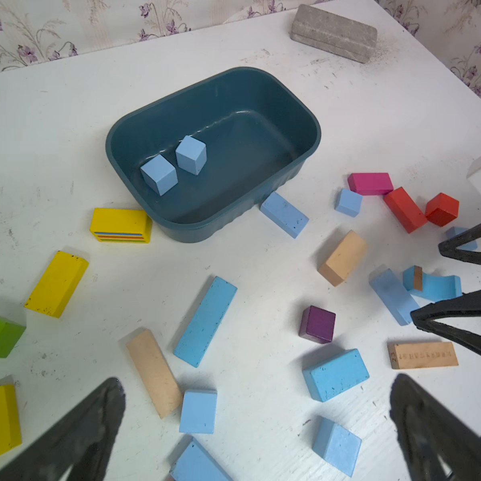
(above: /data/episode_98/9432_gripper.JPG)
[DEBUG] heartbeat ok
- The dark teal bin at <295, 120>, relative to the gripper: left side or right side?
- Right
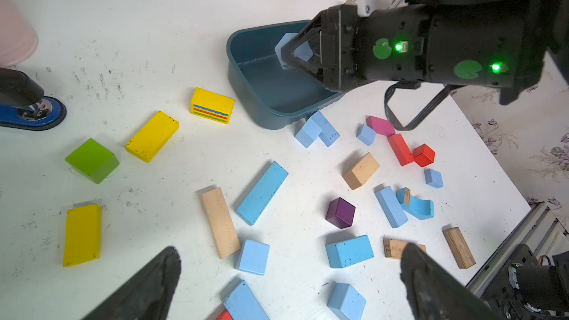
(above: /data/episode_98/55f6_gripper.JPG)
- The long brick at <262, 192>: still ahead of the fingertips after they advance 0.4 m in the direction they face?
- No
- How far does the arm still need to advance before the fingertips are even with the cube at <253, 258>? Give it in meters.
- ~0.104 m
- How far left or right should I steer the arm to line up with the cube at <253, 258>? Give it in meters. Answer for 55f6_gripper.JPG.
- 0.044 m to the left
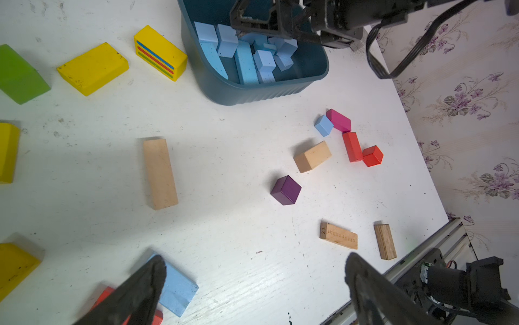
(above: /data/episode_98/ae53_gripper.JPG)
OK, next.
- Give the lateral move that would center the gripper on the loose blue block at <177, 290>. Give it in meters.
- 0.081 m to the left
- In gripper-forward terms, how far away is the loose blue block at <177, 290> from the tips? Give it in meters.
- ~0.047 m
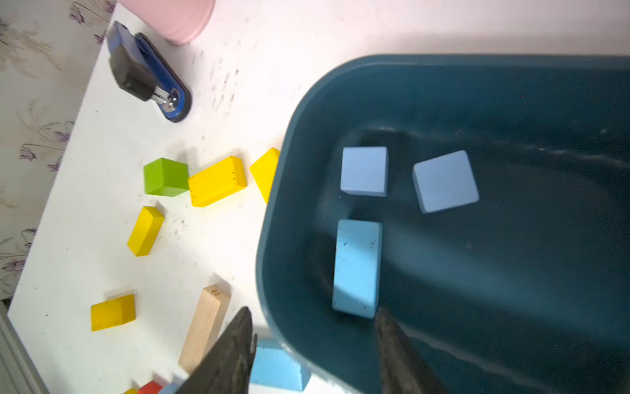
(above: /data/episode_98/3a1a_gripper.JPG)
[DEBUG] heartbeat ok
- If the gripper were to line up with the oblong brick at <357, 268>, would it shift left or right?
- Right
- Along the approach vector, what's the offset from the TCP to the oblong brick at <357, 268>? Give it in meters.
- ~0.051 m
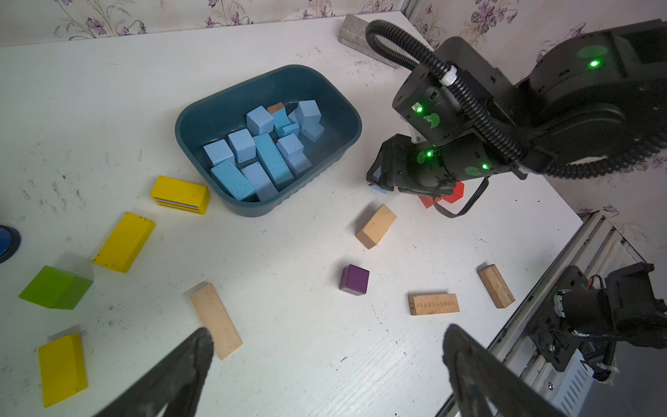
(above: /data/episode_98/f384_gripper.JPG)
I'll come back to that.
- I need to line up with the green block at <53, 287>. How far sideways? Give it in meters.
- 0.265 m to the left
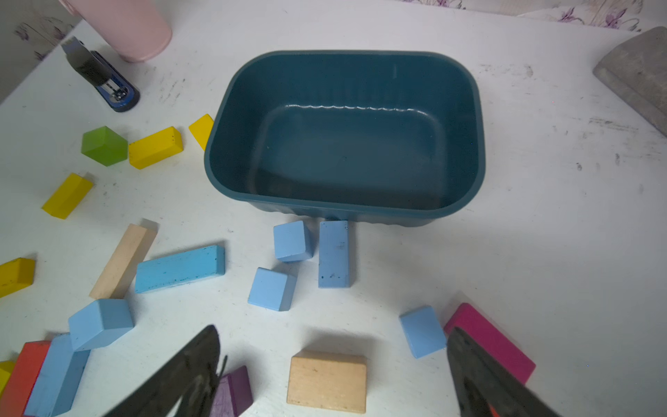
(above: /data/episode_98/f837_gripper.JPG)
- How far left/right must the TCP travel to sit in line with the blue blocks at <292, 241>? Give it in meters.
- 0.041 m to the left
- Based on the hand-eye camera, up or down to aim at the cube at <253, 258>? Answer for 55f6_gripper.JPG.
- Down
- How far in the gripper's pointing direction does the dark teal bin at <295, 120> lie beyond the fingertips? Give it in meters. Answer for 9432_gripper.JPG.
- ~0.349 m
